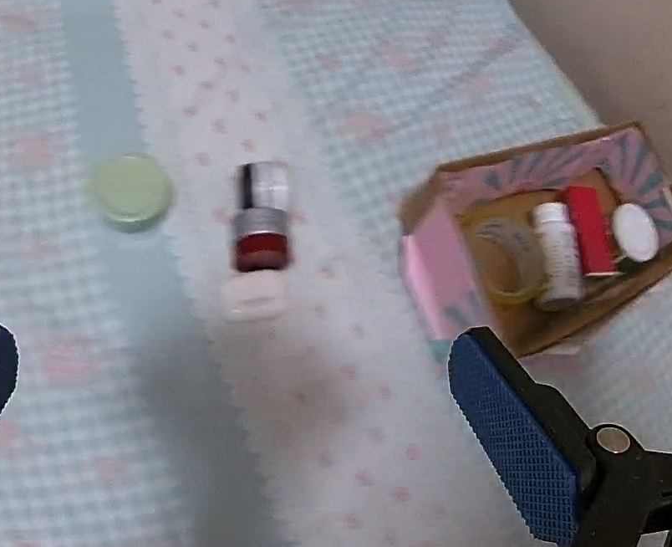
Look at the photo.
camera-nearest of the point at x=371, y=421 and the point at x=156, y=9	The point at x=371, y=421.
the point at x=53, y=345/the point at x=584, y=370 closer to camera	The point at x=53, y=345.
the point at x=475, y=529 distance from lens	39.1 cm.
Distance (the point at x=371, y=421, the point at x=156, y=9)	49.3 cm.
